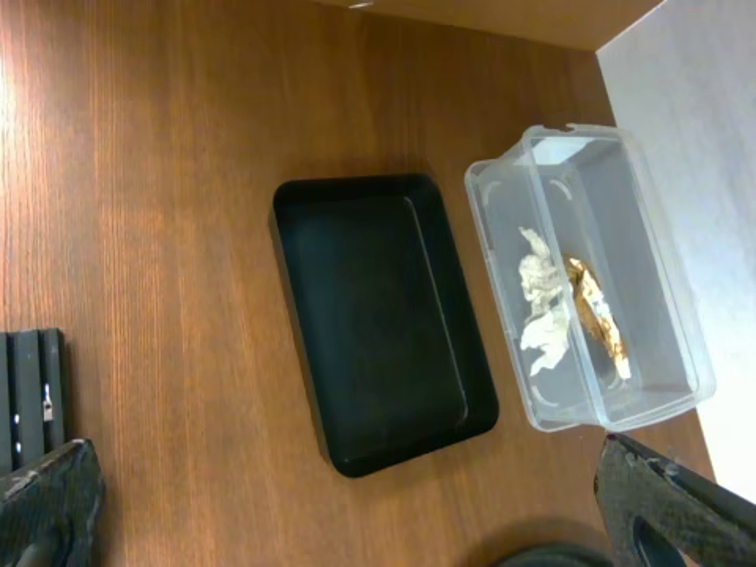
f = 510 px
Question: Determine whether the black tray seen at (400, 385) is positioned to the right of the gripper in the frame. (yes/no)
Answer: yes

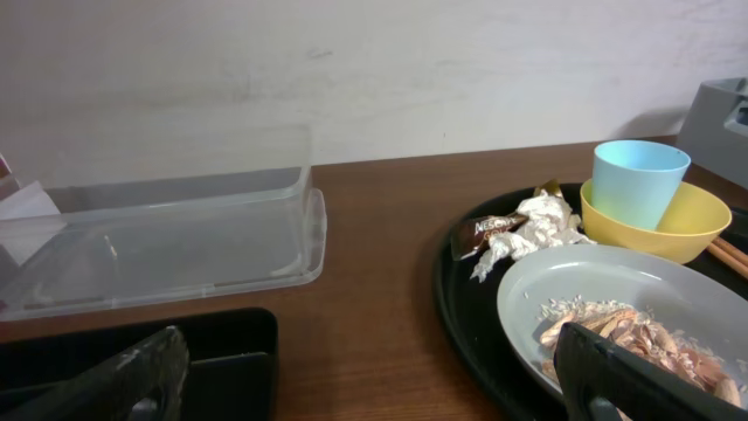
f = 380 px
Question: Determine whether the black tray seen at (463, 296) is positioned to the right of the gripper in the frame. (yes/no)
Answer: yes

